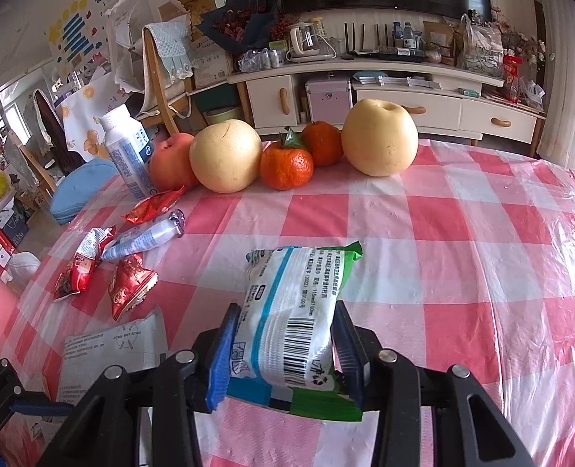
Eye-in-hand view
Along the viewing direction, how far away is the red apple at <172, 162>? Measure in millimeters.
Approximately 259 mm.
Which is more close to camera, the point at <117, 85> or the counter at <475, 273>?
The counter at <475, 273>.
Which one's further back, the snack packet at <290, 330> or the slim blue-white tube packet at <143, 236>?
The slim blue-white tube packet.
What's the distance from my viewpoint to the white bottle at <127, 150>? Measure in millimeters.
Approximately 255 mm.
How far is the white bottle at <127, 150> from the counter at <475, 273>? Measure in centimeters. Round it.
Approximately 38 cm.
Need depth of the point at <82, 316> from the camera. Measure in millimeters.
Approximately 180 mm.
